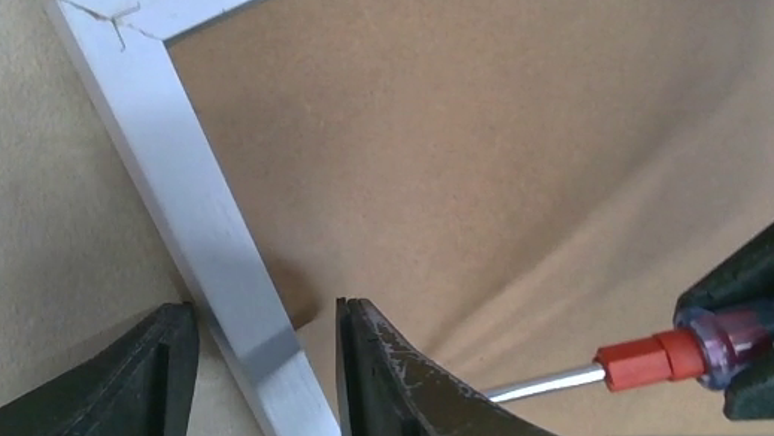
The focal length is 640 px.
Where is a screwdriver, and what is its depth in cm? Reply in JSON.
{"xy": [719, 339], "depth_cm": 15.1}
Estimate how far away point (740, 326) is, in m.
0.151
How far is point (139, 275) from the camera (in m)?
0.145
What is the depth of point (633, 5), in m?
0.200
